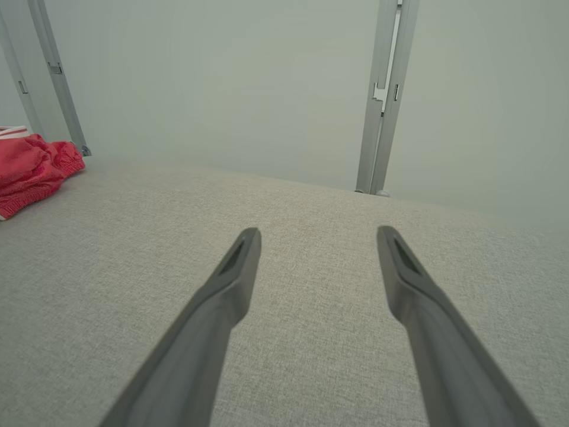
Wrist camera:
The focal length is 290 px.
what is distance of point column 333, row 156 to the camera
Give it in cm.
around 72.3cm
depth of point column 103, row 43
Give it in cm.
around 78.5cm
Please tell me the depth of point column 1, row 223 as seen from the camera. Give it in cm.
around 37.2cm
